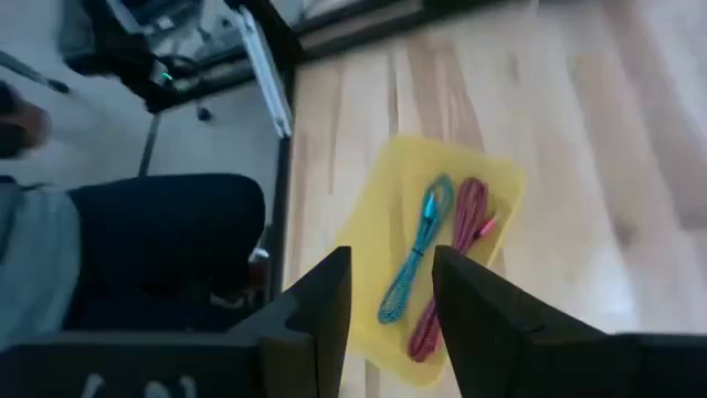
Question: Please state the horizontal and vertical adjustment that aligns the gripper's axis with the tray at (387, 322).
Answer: It's 1.7 centimeters to the right and 16.2 centimeters down.

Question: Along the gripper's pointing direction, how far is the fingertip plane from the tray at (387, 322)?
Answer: 16.6 centimeters in the pointing direction.

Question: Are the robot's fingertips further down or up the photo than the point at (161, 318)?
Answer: The robot's fingertips are further up in the photo.

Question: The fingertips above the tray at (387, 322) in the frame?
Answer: Yes.

